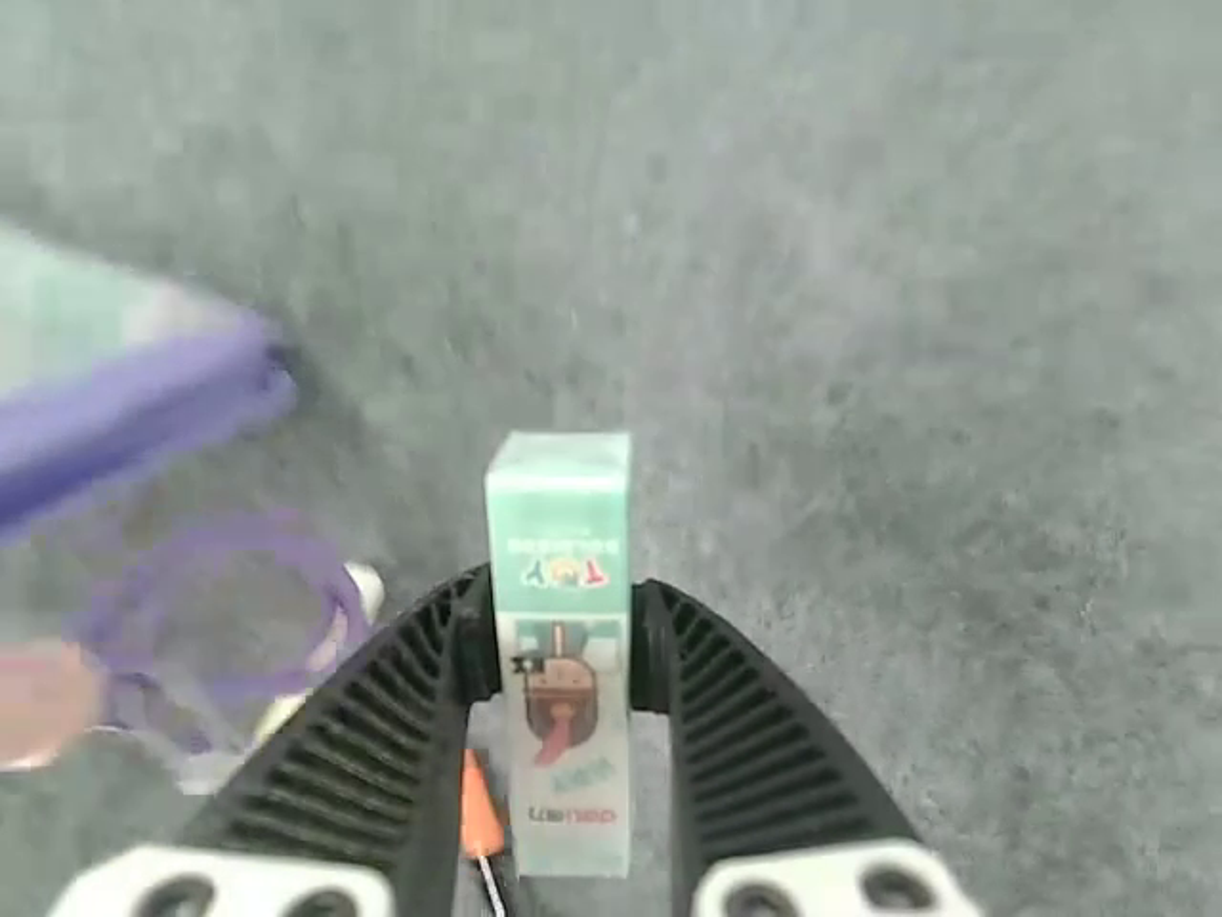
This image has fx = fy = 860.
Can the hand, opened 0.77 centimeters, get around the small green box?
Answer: no
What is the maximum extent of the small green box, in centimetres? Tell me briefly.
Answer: Somewhere around 6.6 centimeters.
